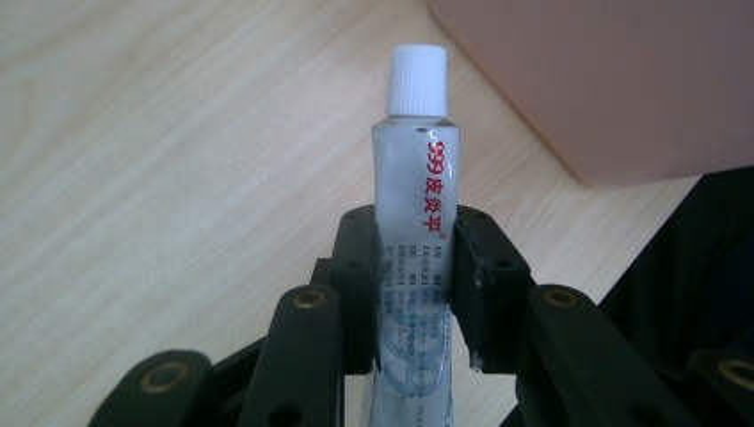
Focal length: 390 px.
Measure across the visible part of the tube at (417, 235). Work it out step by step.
True span ≈ 1.7 cm
Endpoints: (381, 235), (452, 236)
Span in the image = √((452 − 381)² + (236 − 235)²) = 71 px
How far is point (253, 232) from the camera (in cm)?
17.2
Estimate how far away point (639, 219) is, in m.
0.215
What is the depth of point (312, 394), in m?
0.049
